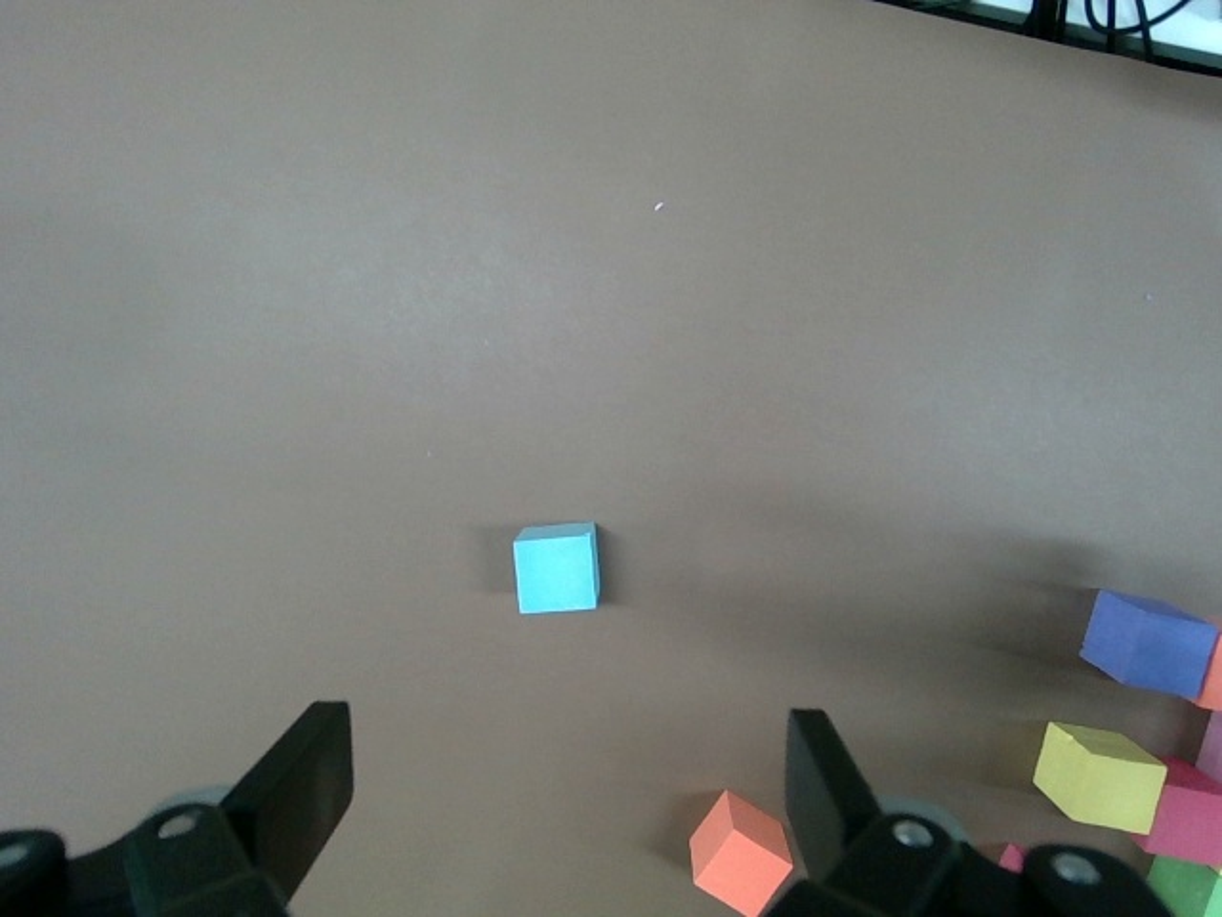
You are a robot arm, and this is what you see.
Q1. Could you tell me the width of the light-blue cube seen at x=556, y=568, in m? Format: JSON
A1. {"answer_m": 0.069}

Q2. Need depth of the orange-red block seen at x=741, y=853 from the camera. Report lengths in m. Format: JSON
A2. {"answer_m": 0.601}

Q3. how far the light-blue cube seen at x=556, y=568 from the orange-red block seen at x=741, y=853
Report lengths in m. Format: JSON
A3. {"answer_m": 0.279}

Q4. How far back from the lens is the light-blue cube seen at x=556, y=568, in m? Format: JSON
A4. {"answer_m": 0.584}

